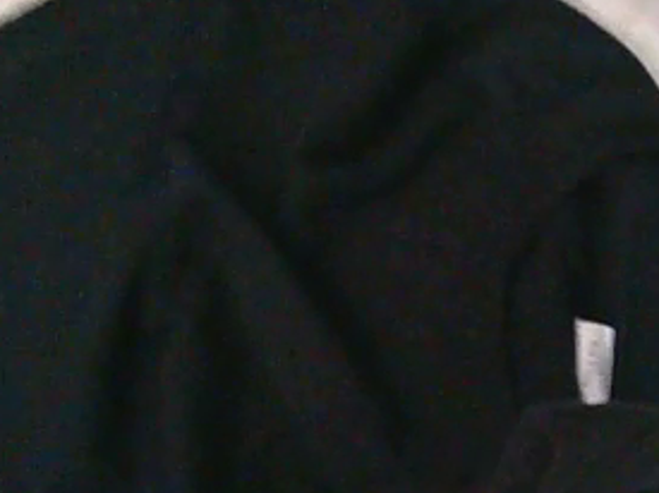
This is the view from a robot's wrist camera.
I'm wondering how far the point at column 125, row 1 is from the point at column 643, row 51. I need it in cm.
It's about 26.0 centimetres.
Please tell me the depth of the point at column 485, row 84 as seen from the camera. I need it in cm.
Somewhere near 36.1 centimetres.
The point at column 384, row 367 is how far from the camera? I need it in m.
Somewhere near 0.356 metres.
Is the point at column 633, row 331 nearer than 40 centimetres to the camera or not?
Yes.
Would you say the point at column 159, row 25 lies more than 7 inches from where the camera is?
Yes.
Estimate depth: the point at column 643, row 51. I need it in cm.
It's about 33.7 centimetres away.
